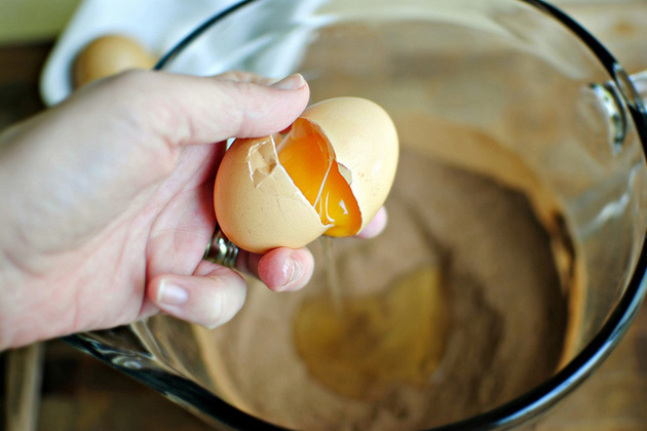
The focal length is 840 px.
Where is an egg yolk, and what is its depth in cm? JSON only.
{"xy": [319, 179], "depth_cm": 25.9}
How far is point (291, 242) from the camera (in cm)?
25.8
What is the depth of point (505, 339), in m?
0.308
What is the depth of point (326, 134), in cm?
25.3
